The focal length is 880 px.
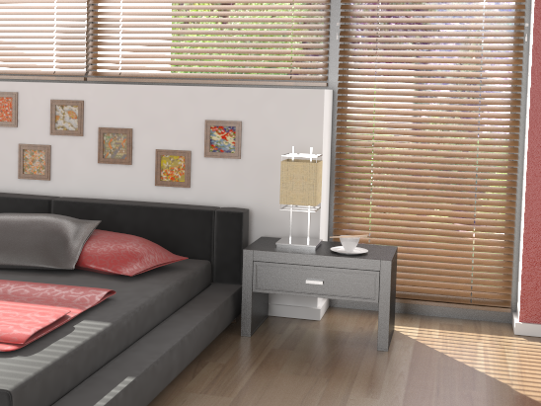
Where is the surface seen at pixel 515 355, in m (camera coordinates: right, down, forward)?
(1.12, 0.69, 4.18)

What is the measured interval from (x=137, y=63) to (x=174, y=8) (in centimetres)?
38

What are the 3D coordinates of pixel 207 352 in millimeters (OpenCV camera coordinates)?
(-286, 671, 4000)

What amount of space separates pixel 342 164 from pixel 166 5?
4.43 feet

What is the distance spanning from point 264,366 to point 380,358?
1.84ft

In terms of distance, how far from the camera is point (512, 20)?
454 cm

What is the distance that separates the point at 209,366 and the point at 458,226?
1665 mm

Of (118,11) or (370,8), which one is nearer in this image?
(370,8)

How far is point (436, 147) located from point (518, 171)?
0.43 meters

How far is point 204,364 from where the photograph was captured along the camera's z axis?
3.83 metres

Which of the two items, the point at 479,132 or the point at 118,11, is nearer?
the point at 479,132

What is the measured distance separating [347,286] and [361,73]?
123cm

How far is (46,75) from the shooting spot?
514 cm

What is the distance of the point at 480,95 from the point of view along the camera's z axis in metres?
4.68

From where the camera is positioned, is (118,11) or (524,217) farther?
(118,11)

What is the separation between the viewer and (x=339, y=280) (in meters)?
4.16

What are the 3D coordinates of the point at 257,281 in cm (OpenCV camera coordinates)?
(-7, 37, 424)

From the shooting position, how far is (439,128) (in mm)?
4673

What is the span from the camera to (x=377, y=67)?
4699 mm

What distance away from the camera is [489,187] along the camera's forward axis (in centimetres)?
468

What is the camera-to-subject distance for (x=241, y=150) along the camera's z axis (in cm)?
463
